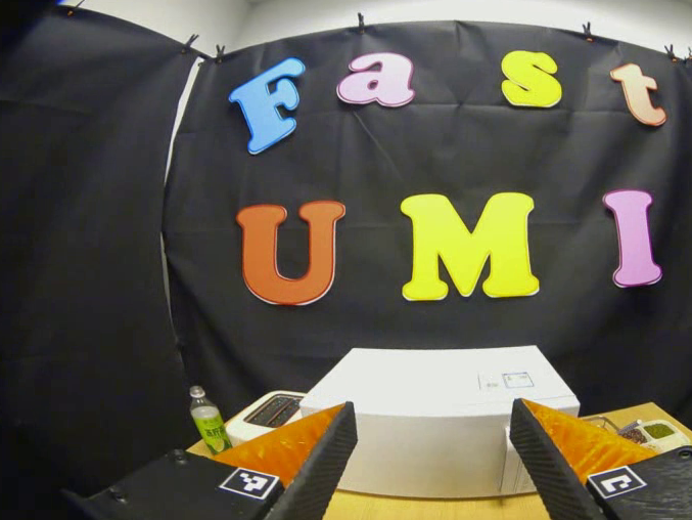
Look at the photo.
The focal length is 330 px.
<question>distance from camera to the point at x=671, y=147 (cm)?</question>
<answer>About 52.1 centimetres.</answer>
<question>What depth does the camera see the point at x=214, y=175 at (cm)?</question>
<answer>About 87.8 centimetres.</answer>
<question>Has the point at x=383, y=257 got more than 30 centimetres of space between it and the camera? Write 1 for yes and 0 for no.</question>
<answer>1</answer>
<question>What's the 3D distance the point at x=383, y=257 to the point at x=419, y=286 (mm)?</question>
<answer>About 116 millimetres.</answer>
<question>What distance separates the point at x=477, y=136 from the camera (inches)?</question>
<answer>About 28.9 inches.</answer>
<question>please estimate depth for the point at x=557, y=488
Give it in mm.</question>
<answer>About 62 millimetres.</answer>
